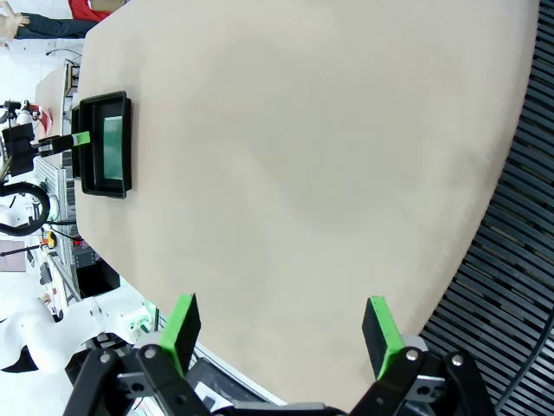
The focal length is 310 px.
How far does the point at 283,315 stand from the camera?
1.122 feet

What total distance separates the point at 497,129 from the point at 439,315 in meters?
0.152

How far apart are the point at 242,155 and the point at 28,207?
1.784 metres

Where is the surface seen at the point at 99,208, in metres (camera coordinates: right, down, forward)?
(-0.421, -0.017, 0.649)

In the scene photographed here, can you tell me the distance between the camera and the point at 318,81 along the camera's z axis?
0.890ft

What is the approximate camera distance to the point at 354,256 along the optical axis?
0.277 metres

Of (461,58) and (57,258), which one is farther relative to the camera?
(57,258)

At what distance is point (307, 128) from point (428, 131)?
0.375 ft

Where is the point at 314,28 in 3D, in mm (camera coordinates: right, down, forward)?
(36, -182, 262)

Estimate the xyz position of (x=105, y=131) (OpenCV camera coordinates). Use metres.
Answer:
(-0.338, -0.166, 0.529)

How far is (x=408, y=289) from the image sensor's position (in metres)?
0.249

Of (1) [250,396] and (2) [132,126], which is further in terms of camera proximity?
(1) [250,396]

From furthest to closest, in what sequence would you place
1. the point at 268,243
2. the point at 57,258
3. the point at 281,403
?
the point at 57,258 > the point at 281,403 > the point at 268,243

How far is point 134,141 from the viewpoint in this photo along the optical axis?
1.629 ft

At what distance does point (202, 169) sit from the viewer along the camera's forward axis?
1.274ft

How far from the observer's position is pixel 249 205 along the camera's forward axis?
34.7cm

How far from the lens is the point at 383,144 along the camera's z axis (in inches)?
9.65

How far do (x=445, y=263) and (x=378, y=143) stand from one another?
115 millimetres

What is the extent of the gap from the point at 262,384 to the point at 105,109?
1.823 ft

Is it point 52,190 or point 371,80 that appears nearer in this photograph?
point 371,80

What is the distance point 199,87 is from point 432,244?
32.9cm

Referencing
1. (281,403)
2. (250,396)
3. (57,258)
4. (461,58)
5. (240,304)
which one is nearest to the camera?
(461,58)

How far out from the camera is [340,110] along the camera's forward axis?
263 mm
